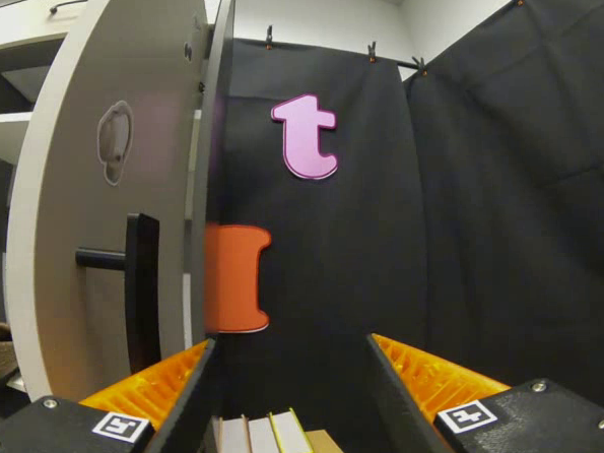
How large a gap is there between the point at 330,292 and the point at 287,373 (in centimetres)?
27.5

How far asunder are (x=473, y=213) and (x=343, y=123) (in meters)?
0.475

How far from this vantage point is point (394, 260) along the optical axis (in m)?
0.850

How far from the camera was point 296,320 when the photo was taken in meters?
0.804

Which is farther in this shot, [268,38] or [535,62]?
[268,38]

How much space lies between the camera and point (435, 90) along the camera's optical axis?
0.894 m

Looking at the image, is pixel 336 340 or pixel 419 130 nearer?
pixel 336 340

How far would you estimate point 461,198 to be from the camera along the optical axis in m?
0.787

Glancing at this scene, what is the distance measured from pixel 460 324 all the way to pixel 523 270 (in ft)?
0.784

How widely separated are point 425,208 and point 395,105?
0.385 meters

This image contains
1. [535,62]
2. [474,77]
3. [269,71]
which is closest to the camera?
[535,62]

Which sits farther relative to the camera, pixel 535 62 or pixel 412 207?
pixel 412 207

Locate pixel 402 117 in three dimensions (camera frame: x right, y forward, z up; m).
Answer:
(0.321, 0.927, 0.378)

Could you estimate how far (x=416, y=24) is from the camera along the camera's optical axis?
1.512 meters

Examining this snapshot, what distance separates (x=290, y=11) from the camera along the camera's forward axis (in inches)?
57.89

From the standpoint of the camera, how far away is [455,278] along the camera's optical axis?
2.569 feet

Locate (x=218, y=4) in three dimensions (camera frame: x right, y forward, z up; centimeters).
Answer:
(-12.5, 37.6, 38.3)

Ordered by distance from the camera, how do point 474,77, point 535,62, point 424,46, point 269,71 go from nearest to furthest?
point 535,62 → point 474,77 → point 269,71 → point 424,46

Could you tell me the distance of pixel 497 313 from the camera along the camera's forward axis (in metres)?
0.637

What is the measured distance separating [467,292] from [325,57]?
0.919 meters

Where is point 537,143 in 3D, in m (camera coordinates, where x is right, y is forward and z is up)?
(0.528, 0.560, 0.185)

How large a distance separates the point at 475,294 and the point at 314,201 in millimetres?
502

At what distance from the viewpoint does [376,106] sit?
3.070 feet
